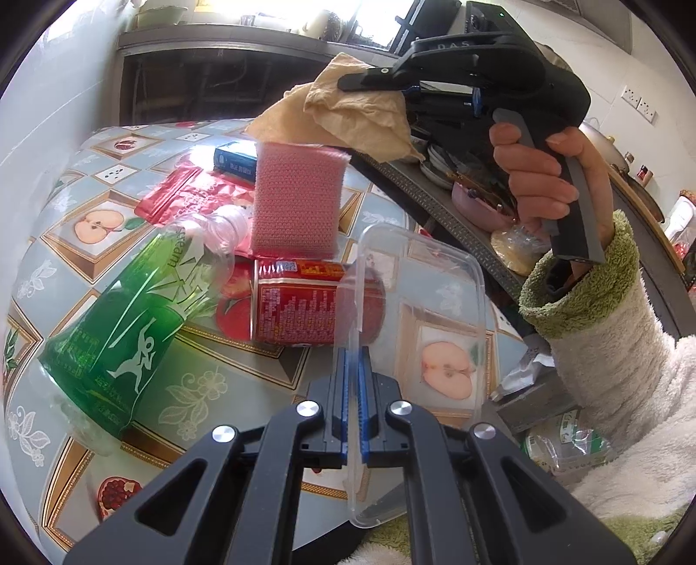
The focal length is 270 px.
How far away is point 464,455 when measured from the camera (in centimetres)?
6.3

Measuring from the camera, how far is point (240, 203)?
0.947ft

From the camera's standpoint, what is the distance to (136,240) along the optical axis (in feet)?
0.687

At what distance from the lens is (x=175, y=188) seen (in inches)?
9.47

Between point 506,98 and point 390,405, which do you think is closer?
point 390,405

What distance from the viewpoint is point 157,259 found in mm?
135

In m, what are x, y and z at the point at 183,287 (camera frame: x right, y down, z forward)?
(-0.102, -0.003, 0.144)

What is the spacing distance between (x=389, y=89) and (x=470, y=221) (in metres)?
0.765

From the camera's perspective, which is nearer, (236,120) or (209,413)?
(209,413)

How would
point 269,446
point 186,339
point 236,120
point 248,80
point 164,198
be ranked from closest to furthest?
point 269,446 → point 186,339 → point 164,198 → point 236,120 → point 248,80

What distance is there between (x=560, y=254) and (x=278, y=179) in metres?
0.216

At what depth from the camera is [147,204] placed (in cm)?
20.1

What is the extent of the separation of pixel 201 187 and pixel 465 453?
340 mm

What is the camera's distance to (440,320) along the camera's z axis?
0.524 ft

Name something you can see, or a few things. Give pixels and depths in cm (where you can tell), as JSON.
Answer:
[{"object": "napkin", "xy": [348, 117], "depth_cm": 16.0}, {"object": "red can", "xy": [300, 304], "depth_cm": 16.5}, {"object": "clear plastic container", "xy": [435, 304]}, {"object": "pink sponge", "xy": [298, 200], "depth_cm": 21.4}, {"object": "green-labelled plastic bottle", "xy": [126, 321]}]

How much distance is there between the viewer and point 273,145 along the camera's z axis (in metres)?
0.192

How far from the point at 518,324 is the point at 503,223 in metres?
0.412

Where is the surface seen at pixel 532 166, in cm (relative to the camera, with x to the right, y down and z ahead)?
(11.3, -7.7, 12.2)
